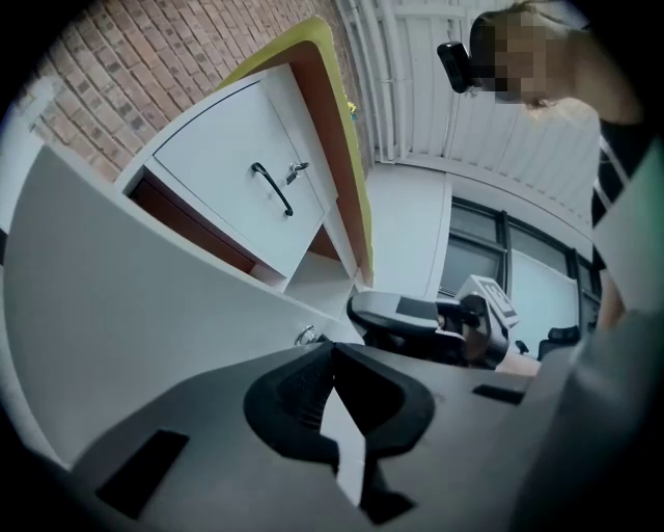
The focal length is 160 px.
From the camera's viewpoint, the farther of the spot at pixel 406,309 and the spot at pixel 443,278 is the spot at pixel 443,278.
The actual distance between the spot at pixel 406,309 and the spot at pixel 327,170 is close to 345 mm.
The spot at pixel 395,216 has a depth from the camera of 1623 mm.
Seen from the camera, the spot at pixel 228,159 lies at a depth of 154 mm.
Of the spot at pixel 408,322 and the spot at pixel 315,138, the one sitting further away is the spot at pixel 315,138.
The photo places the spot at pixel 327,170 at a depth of 337 mm.
